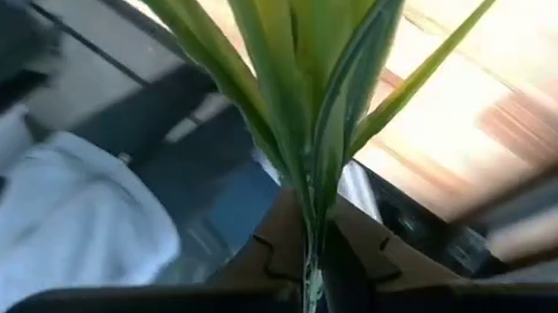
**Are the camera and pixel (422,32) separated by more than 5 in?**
Yes.

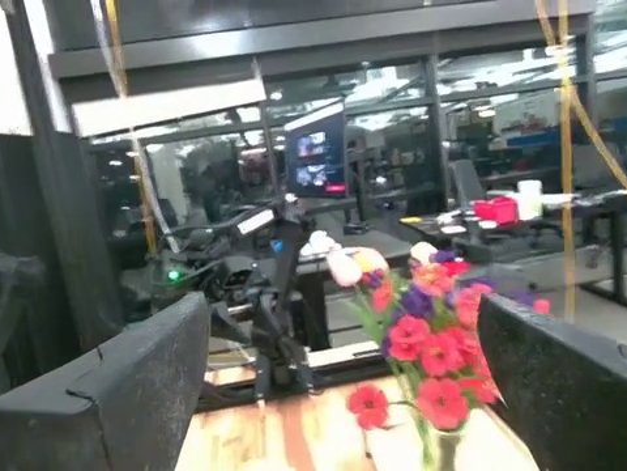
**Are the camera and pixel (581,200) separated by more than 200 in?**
No.

